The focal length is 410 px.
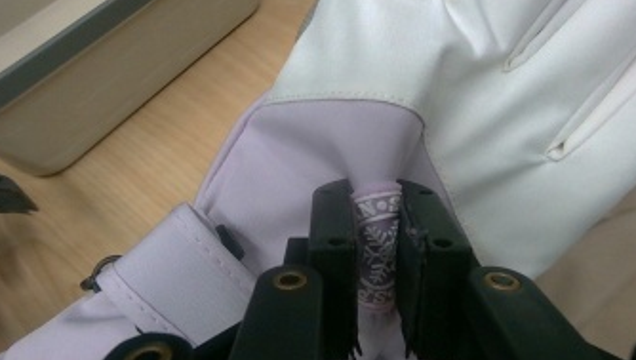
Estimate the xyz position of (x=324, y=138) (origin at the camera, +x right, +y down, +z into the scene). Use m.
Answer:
(0.002, -0.010, 0.102)

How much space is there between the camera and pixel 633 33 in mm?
103

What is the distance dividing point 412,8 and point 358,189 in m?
0.046

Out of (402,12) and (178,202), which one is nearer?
(402,12)

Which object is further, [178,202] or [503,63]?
[178,202]

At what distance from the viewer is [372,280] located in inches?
3.75

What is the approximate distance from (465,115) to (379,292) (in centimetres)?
5.2

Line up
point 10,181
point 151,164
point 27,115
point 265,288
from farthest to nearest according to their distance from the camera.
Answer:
point 151,164 > point 27,115 > point 10,181 > point 265,288

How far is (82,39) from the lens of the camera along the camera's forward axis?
259mm

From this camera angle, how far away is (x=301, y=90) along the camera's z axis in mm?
106

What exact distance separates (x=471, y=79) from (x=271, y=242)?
68mm

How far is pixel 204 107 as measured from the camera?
0.330 m

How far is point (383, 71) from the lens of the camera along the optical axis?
0.100 meters

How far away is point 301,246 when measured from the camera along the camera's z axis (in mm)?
83

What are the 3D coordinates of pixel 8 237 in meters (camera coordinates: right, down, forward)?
(-0.212, 0.039, 0.285)

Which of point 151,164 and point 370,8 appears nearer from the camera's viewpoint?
point 370,8

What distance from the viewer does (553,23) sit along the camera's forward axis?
0.105 m

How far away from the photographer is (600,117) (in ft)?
0.359

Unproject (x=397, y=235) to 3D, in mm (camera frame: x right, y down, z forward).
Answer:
(18, 13, 95)

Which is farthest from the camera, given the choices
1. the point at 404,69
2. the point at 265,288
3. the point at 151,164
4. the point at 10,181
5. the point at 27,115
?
the point at 151,164

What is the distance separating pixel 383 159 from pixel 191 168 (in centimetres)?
23.0

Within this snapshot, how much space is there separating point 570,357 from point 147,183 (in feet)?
0.959

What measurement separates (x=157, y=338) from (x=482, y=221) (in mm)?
95
